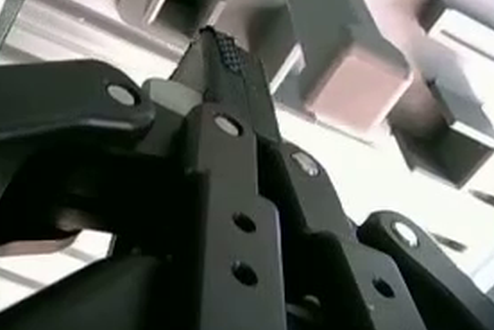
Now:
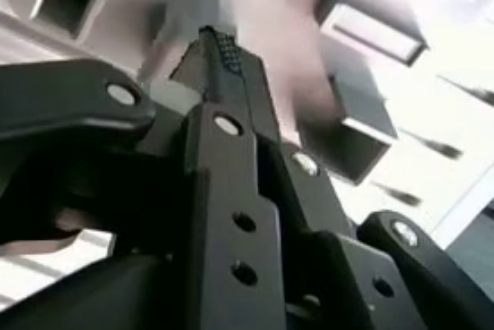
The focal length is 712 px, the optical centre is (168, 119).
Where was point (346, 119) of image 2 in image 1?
[454, 123]
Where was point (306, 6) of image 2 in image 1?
[412, 10]
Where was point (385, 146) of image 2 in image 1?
[490, 150]
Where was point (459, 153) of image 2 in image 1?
out of view
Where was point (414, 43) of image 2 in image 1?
out of view
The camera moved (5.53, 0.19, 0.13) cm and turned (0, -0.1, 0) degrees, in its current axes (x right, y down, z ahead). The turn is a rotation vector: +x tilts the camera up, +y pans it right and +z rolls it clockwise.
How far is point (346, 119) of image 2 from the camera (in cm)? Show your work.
Same point in image 1: (454, 123)
Lens distortion: small
Corrected for the turn = (454, 123) rotated by (0, 0.1, 0) degrees = (455, 123)
Shift in x = 455 - 346 = 109 px
Pixels from centre = 455 - 168 = 287 px
Depth = (focal length × move right - pixels from centre × move ahead) / shift = (712 × 5.53 - 287 × 0.13) / 109 = (3937.36 - 37.31) / 109 = 3900.05 / 109 = 35.8 cm
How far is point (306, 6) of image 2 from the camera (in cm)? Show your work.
Same point in image 1: (412, 10)
Lens distortion: small
Corrected for the turn = (412, 10) rotated by (0, 0.1, 0) degrees = (413, 10)
Shift in x = 413 - 306 = 107 px
Pixels from centre = 413 - 168 = 245 px
Depth = (focal length × move right - pixels from centre × move ahead) / shift = (712 × 5.53 - 245 × 0.13) / 107 = (3937.36 - 31.85) / 107 = 3905.51 / 107 = 36.5 cm
